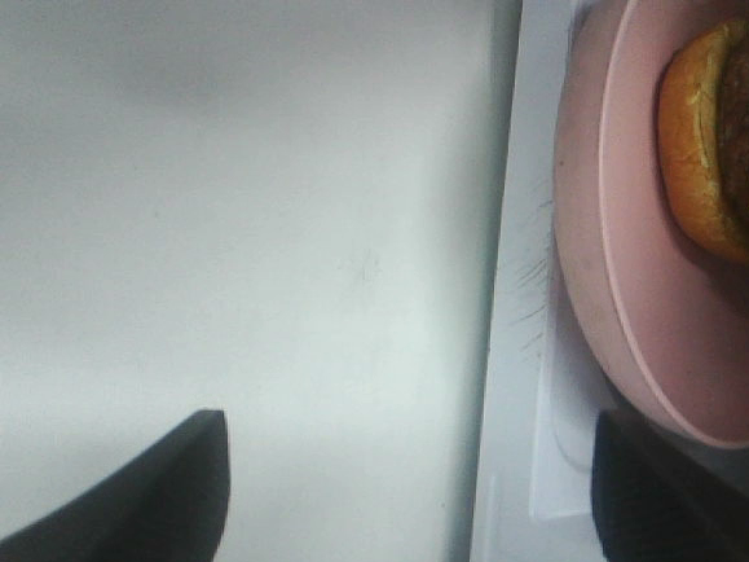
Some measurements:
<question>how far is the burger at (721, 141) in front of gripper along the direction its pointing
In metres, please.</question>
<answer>About 0.168 m along the axis.</answer>
